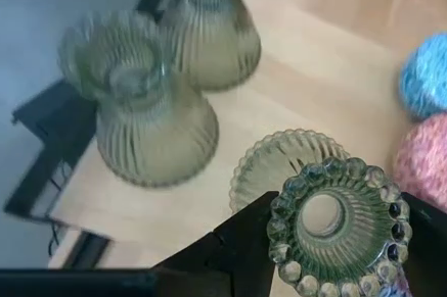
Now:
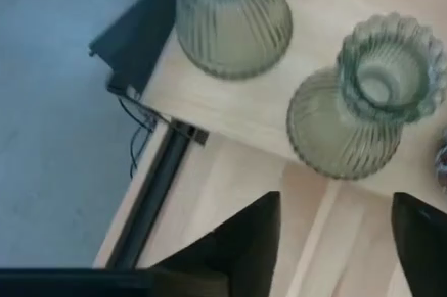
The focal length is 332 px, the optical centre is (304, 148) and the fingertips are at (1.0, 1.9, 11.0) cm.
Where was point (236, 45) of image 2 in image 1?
[160, 157]
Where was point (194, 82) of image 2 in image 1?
[114, 192]
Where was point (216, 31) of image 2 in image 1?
[137, 147]
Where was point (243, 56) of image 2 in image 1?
[167, 167]
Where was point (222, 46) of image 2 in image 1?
[144, 159]
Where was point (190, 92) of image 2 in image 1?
[108, 202]
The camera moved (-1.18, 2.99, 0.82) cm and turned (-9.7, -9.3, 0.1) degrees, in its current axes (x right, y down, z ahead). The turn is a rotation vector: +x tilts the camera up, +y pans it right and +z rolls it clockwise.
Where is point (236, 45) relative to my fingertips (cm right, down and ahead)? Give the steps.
In image 1: (160, 157)
Lens distortion: small
With the camera's turn undone = (160, 157) rotated by (9.7, 9.3, -0.1) degrees = (219, 102)
Disparity in y = 102 - 45 = 57 px
Pixels from centre = 102 - 148 = -46 px
Depth = (focal length · move down - pixels from centre · move ahead) / disparity = (332 · 2.99 - (-46) · 0.82) / 57 = (992.68 - (-37.72)) / 57 = 1030.4 / 57 = 18.1 cm
Right of the camera = (x - centre x) · depth / focal length = (236 - 304) · 18.1 / 332 = -3.7 cm
Down from the camera = (y - centre y) · depth / focal length = (45 - 148) · 18.1 / 332 = -5.6 cm
From the fingertips = (right, down, depth) - fingertips = (-3.7, -5.6, 18.1) - (1.0, 1.9, 11.0) = (-4.7, -7.5, 7.1) cm
Is that point where the fingertips would close? no
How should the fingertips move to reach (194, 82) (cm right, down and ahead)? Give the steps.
In image 1: (114, 192)
Lens distortion: small
With the camera's turn undone = (114, 192) rotated by (9.7, 9.3, -0.1) degrees = (181, 135)
Disparity in y = 135 - 82 = 53 px
Pixels from centre = 135 - 148 = -13 px
Depth = (focal length · move down - pixels from centre · move ahead) / disparity = (332 · 2.99 - (-13) · 0.82) / 53 = (992.68 - (-10.66)) / 53 = 1003.34 / 53 = 18.9 cm
Right of the camera = (x - centre x) · depth / focal length = (194 - 304) · 18.9 / 332 = -6.3 cm
Down from the camera = (y - centre y) · depth / focal length = (82 - 148) · 18.9 / 332 = -3.8 cm
From the fingertips = (right, down, depth) - fingertips = (-6.3, -3.8, 18.9) - (1.0, 1.9, 11.0) = (-7.3, -5.7, 7.9) cm
Is that point where the fingertips would close? no
